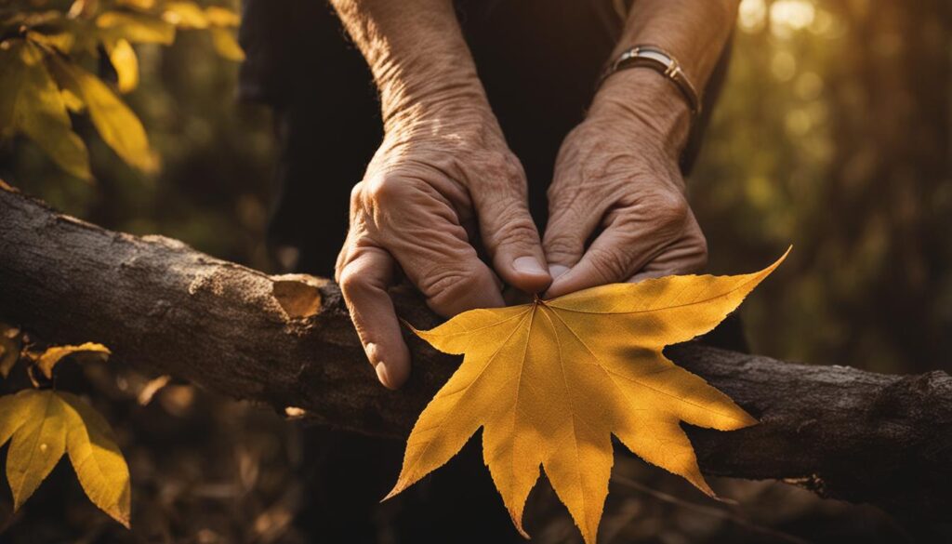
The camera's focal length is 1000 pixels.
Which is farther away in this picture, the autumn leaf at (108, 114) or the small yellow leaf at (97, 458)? autumn leaf
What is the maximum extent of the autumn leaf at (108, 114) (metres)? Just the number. 0.109
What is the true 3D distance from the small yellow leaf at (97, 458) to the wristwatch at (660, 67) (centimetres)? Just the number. 41.7
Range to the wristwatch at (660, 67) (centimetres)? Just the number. 64.5
